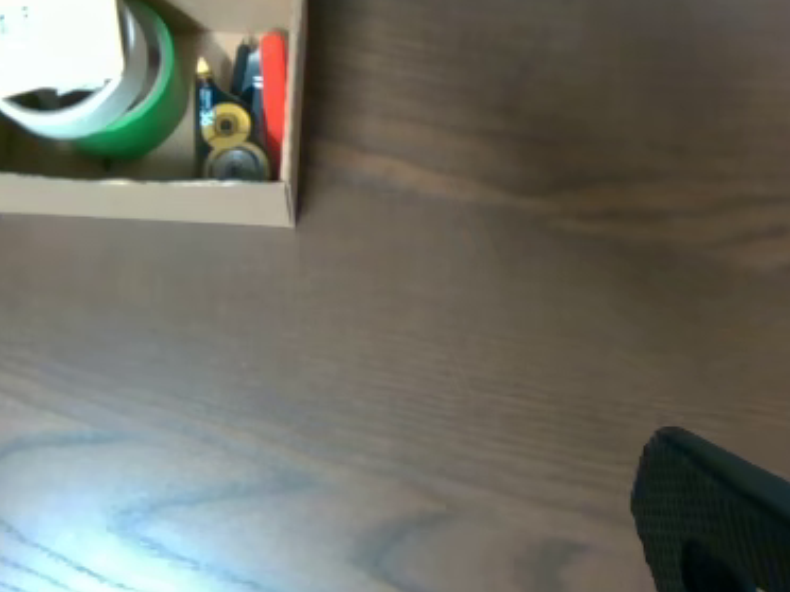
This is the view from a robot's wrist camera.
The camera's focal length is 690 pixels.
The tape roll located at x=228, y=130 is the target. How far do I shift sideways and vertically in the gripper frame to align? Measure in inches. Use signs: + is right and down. (-1.8, 1.7)
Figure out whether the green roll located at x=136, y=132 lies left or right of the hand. left
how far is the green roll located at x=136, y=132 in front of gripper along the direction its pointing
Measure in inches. 12.6
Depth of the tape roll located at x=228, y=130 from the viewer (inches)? 15.9
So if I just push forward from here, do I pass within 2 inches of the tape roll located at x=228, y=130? nope
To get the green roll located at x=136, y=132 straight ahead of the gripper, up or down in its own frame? down
